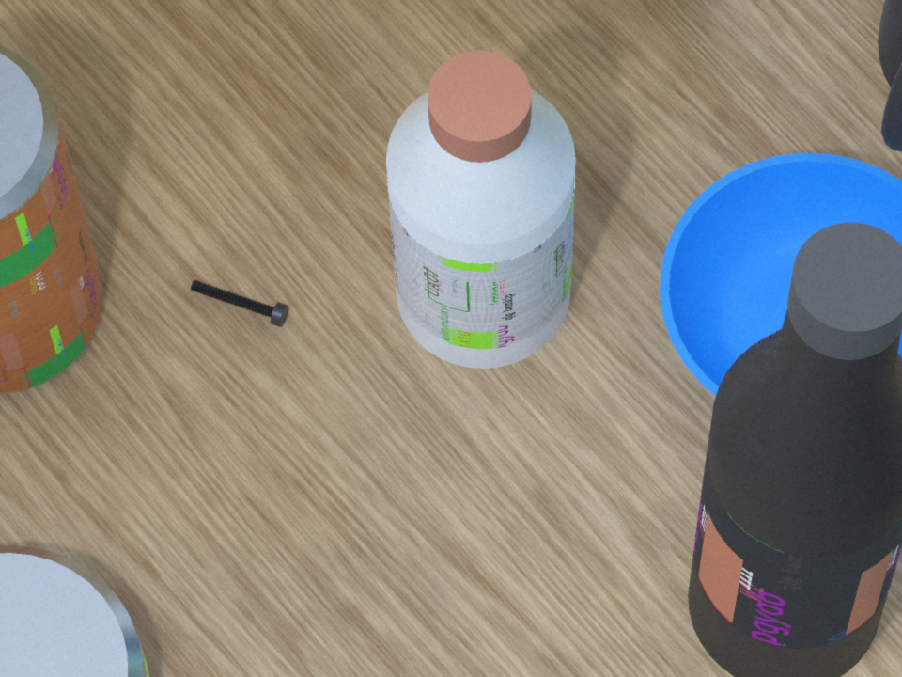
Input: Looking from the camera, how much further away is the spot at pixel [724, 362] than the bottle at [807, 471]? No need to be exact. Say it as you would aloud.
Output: eighteen centimetres
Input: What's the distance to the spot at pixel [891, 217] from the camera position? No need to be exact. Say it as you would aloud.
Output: one hundred six centimetres
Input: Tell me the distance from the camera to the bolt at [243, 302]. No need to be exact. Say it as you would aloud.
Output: one hundred seven centimetres
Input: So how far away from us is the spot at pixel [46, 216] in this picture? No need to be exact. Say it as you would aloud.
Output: ninety-eight centimetres
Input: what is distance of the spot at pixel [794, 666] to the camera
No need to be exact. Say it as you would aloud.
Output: one hundred centimetres
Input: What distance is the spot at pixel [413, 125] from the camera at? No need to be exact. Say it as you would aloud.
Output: ninety-nine centimetres
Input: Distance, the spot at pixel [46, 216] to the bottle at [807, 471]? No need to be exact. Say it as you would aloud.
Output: twenty-five centimetres
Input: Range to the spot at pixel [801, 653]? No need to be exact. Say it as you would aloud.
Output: ninety-nine centimetres
